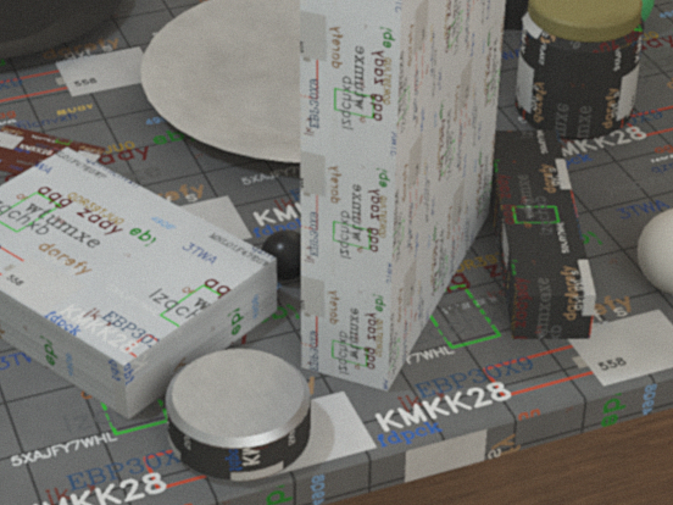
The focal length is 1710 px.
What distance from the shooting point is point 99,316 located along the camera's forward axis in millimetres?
1039

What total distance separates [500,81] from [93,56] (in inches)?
12.77

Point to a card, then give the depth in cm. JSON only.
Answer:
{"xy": [27, 150], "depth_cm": 125.8}

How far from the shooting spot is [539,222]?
113.1 cm

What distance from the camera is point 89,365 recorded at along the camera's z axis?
103.0 cm

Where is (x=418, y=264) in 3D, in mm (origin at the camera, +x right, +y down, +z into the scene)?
(50, 7, 1051)

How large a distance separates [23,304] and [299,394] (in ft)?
0.61

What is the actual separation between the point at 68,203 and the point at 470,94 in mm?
276

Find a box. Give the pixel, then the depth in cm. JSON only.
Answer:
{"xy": [391, 142], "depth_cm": 94.2}

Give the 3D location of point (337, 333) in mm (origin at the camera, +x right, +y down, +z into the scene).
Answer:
(0, 49, 1041)

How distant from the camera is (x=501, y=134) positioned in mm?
1214

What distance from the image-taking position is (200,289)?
1.06m

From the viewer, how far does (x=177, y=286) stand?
1063mm

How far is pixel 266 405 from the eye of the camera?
0.99m

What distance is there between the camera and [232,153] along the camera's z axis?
1259mm
